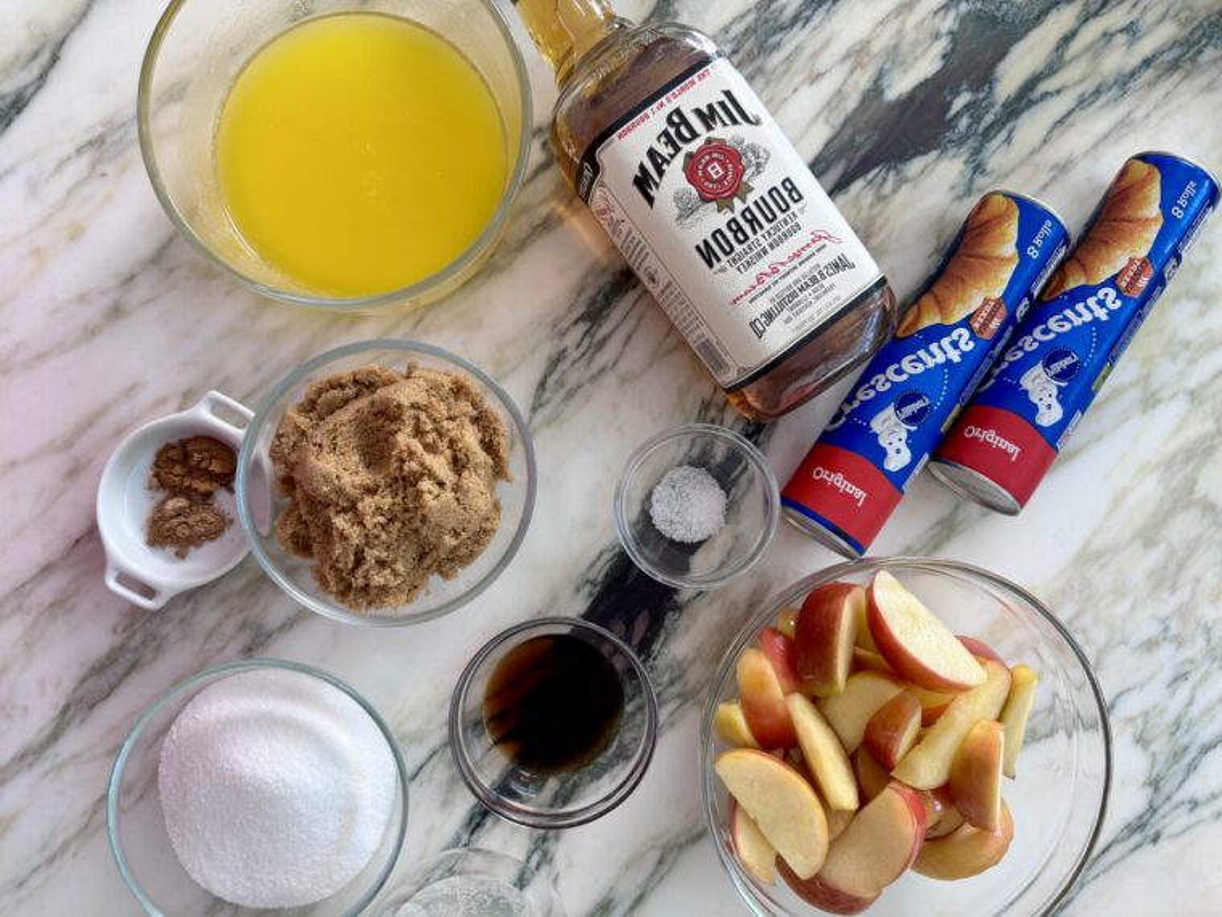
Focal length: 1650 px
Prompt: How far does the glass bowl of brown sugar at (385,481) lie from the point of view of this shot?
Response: 71.3 cm

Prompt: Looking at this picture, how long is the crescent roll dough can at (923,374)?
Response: 18.7 cm

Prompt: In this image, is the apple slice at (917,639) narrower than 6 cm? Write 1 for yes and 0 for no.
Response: 1

